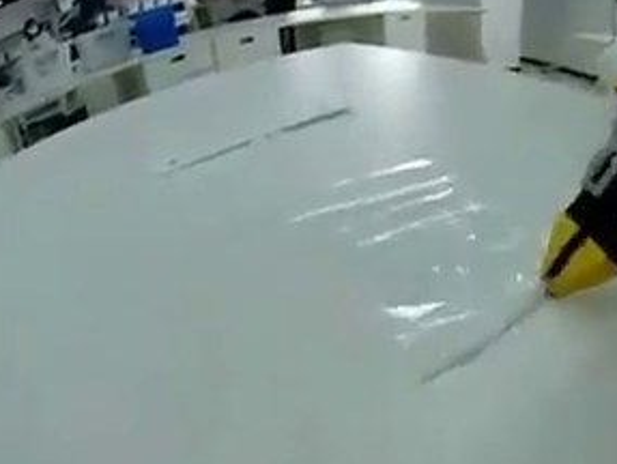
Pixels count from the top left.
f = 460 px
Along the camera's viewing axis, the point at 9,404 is 25.4 cm out.
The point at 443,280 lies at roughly 29.7 cm from the camera.
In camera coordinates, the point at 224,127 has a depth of 66.7 cm.
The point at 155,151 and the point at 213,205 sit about 24.9 cm from each other.
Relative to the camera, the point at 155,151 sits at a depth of 63.3 cm.
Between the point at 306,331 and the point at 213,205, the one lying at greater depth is the point at 213,205.
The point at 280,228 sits 38.2 cm from the camera.
